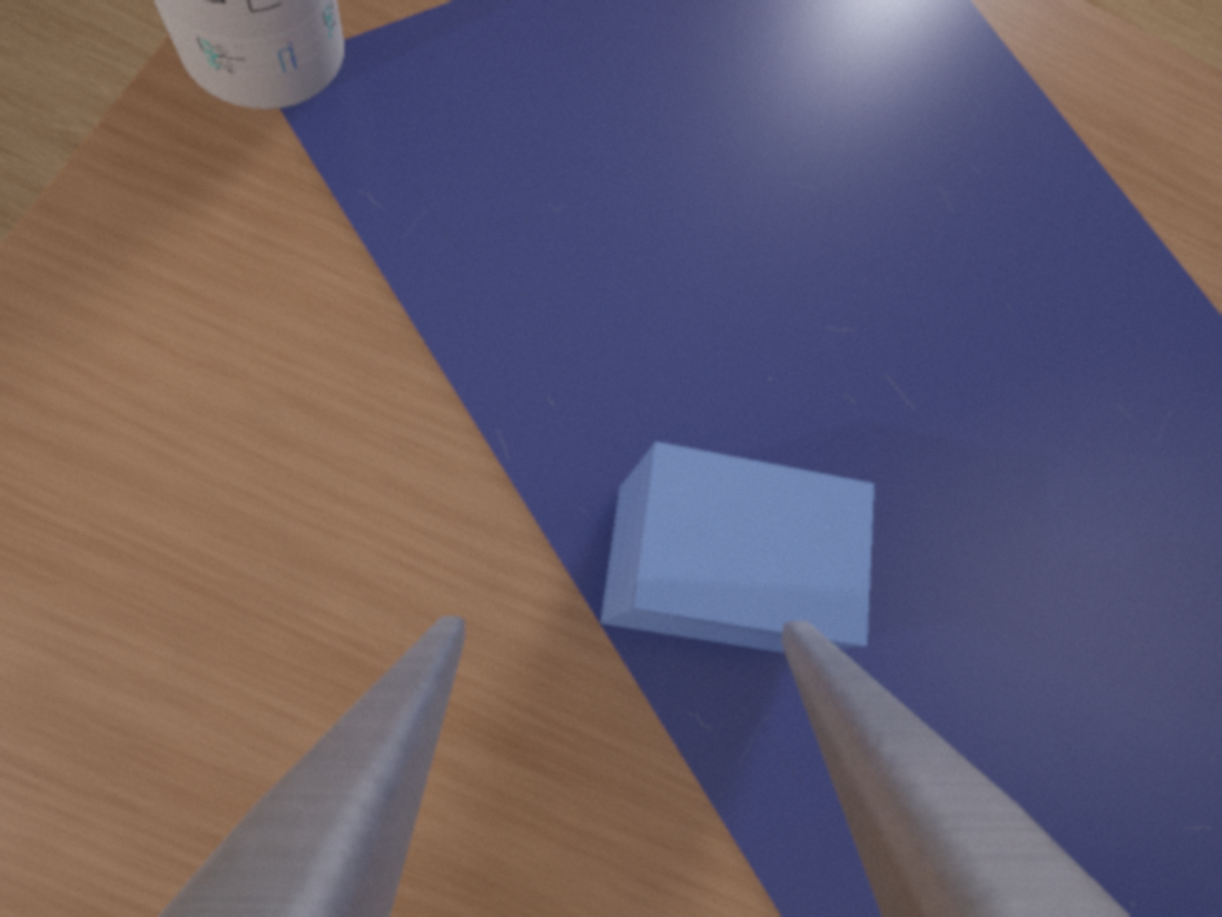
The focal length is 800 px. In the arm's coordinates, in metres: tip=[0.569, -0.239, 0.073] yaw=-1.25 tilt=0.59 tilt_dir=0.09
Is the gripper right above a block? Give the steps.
Block: pixel (739, 551)
Going straight down, the gripper lands at: (573, 648)
Error right in the image ≈ 0.036 m
Error up in the image ≈ 0.022 m
Image right, in the arm's axes = (cos(yaw), sin(yaw)) = (cos(-1.25), sin(-1.25)) = (0.315, -0.949)
Image up, in the arm's axes = (-sin(yaw), cos(yaw)) = (0.949, 0.315)
Move = error right · image right + error up · image up = 0.036 · (0.315, -0.949) + 0.022 · (0.949, 0.315) = (0.032, -0.027) m
New position = tip + move = (0.569, -0.239) + (0.032, -0.027) = (0.601, -0.266) m
Length of the move = √(0.032² + (-0.027)²) = 0.042 m
Lined up (within 0.02 m)? 0.042 ≥ 0.02, so no
